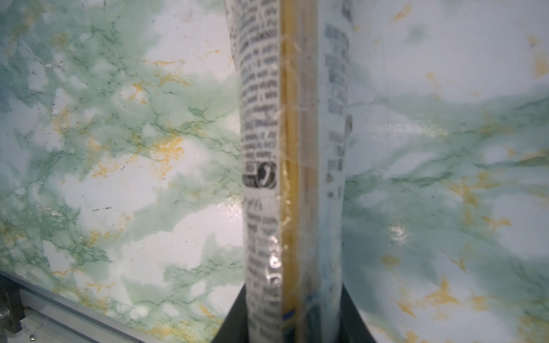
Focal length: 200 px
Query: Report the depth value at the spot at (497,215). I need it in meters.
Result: 0.090
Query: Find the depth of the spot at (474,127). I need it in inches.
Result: 3.4
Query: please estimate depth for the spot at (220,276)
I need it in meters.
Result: 0.162
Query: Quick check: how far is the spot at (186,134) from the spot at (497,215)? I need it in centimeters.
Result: 19.0
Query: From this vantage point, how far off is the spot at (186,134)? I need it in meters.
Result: 0.148
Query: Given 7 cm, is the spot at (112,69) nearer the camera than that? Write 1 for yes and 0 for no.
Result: 0
